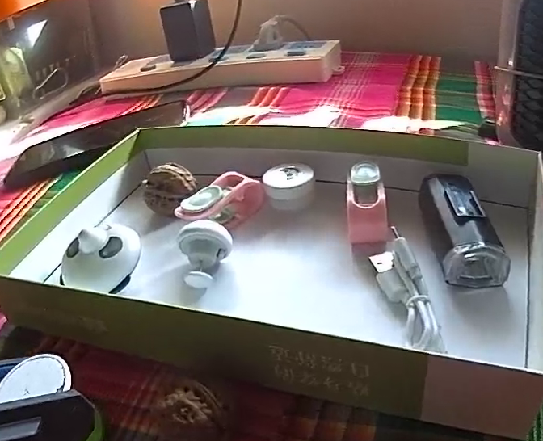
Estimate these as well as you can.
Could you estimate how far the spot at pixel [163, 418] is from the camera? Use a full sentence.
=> Measured from the camera, the spot at pixel [163, 418] is 0.144 meters away.
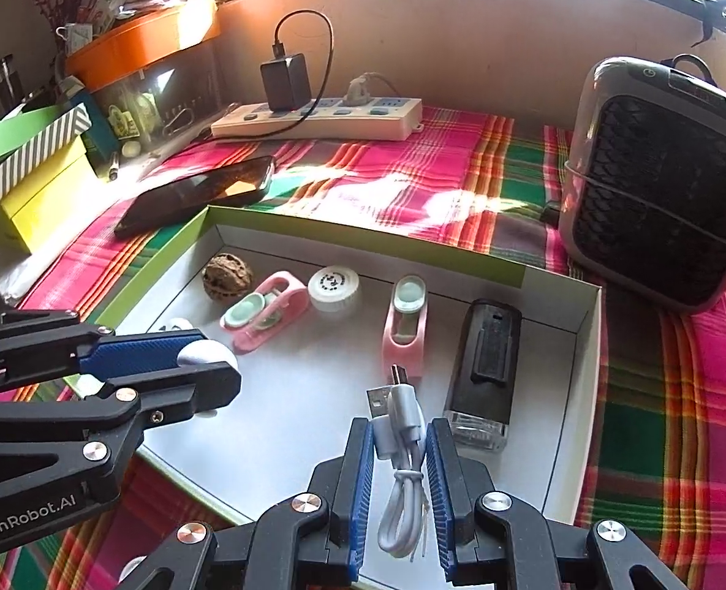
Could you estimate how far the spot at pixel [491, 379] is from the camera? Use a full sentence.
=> Measured from the camera, the spot at pixel [491, 379] is 0.138 meters away.
